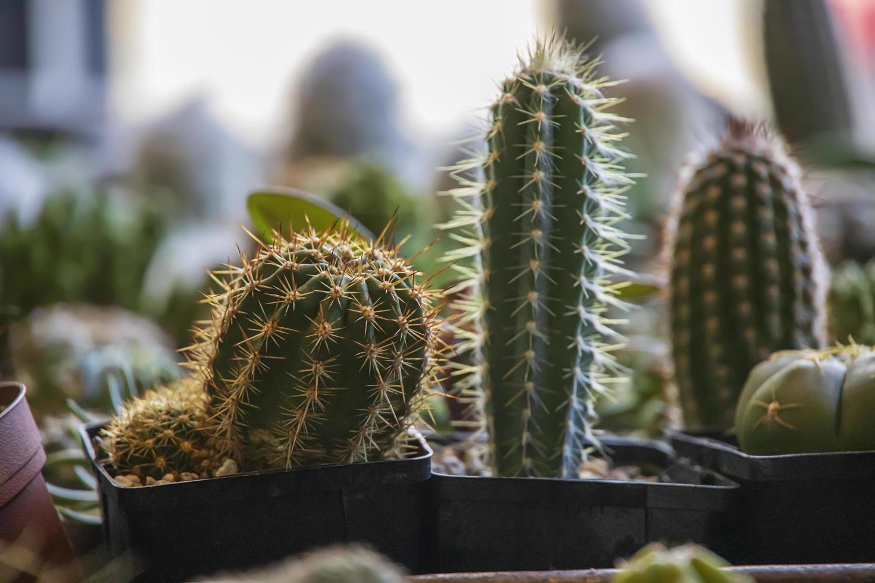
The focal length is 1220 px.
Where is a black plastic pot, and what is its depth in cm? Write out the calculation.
Location: (575, 514)
Edge pixels: (428, 532), (735, 495)
Size in pixels = √((735 − 428)² + (532 − 495)²) = 309 px
Actual size ≈ 6.5 cm
Depth = focal length × actual size ÷ size in pixels = 1220 × 6.5 ÷ 309 = 25.7 cm
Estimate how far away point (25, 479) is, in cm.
24.8
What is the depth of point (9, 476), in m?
0.24
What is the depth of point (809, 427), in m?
0.26
